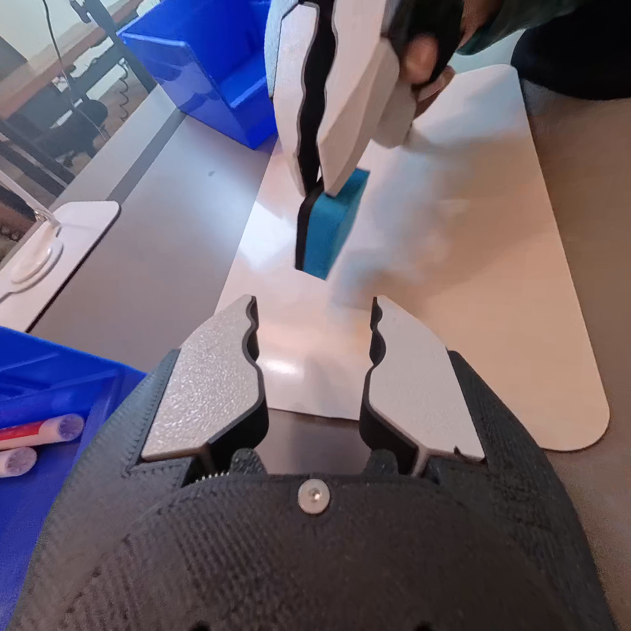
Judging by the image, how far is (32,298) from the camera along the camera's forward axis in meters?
0.311

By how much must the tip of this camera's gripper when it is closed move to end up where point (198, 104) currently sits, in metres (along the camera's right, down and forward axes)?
(-0.149, -0.260, 0.192)

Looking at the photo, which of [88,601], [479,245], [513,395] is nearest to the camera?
[88,601]

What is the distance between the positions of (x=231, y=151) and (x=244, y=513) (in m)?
0.383

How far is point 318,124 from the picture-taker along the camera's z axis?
0.438ft

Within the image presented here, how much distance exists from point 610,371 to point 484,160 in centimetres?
16.2

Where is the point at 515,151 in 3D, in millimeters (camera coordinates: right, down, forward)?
(147, -121, 194)

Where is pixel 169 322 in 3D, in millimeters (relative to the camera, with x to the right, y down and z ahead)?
(-126, 6, 228)

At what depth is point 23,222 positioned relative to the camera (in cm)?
141.3

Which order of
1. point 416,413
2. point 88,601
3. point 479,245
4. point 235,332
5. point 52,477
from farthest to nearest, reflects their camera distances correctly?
point 52,477 > point 479,245 > point 235,332 > point 416,413 > point 88,601

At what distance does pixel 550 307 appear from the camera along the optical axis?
5.57 inches

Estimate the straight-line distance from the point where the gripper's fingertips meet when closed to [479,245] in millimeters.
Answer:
115

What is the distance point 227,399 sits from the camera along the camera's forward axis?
73 mm

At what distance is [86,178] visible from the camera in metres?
0.447

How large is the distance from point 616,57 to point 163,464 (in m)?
0.342

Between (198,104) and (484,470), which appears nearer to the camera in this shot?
(484,470)

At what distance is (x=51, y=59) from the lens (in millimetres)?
1273

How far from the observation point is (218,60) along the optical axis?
0.446m

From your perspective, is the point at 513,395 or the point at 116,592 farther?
the point at 513,395

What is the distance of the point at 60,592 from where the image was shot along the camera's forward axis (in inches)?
1.64

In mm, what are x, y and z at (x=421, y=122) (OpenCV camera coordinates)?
(97, -177, 243)

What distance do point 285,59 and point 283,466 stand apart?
214mm

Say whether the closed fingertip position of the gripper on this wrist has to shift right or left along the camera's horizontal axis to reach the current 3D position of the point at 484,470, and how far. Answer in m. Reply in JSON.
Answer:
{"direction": "right", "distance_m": 0.037}

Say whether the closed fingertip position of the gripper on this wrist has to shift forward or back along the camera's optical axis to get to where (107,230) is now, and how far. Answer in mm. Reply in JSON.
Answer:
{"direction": "forward", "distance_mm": 195}

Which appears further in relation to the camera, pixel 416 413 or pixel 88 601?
pixel 416 413

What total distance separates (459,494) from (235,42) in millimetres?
653

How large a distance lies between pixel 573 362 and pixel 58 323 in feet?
1.383
